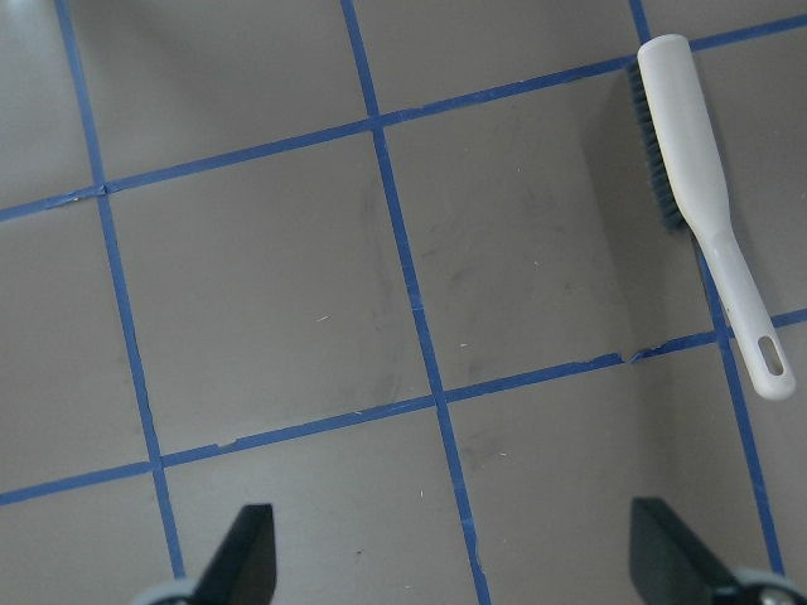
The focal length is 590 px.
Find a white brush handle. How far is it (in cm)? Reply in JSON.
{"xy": [763, 356], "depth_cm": 40.5}
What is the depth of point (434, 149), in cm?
49.1
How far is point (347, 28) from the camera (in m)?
0.495
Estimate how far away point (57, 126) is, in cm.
50.2
